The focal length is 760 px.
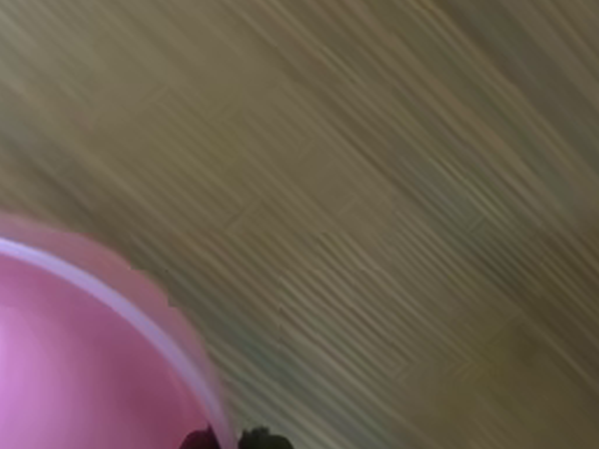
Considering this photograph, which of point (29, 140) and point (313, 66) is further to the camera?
point (313, 66)

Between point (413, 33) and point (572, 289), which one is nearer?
point (413, 33)

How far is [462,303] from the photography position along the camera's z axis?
0.615ft

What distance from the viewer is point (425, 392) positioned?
182 millimetres

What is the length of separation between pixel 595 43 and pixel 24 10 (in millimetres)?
150

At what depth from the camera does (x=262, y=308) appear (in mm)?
160

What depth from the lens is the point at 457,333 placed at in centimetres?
18.7

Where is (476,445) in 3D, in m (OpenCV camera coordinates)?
(0.043, 0.054, 0.191)

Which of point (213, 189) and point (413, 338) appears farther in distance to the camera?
point (413, 338)

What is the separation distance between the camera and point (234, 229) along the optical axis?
15.6 cm

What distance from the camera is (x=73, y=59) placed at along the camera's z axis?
0.456ft

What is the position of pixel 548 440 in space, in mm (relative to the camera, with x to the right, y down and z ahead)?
(64, 56, 203)

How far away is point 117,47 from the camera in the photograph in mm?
143

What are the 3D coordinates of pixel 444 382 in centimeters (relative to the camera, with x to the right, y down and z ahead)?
(3.4, 3.8, 18.5)

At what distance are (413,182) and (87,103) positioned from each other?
0.08 meters

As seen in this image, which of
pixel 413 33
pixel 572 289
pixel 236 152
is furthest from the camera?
pixel 572 289

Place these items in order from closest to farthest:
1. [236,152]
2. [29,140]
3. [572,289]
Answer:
1. [29,140]
2. [236,152]
3. [572,289]

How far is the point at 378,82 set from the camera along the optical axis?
0.570ft

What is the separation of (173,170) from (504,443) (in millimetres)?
111

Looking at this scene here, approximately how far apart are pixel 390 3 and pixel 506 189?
2.18 inches

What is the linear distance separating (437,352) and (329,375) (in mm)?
30

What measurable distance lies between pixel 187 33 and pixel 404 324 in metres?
0.08

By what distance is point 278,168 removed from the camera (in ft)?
0.53
